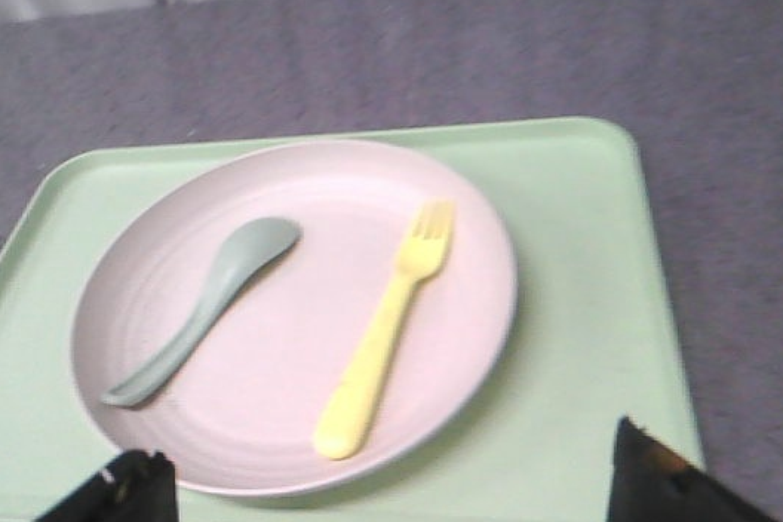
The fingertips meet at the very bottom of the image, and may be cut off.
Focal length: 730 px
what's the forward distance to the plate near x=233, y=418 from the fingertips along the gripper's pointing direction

The plate: 21 cm.

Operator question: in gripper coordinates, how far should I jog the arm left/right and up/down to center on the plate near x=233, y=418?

The gripper should go 7 cm to the left and 11 cm down.

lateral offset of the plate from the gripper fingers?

Just about 7 cm to the left.

